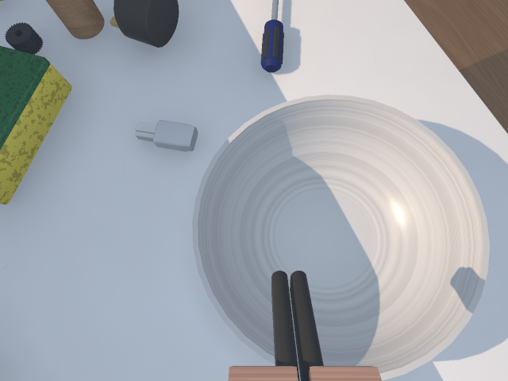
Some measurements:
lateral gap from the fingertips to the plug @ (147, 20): 3.5 in left
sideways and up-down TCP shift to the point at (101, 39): 5.6 in left, 2.6 in up
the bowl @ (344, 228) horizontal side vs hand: right
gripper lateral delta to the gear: 7.8 in left
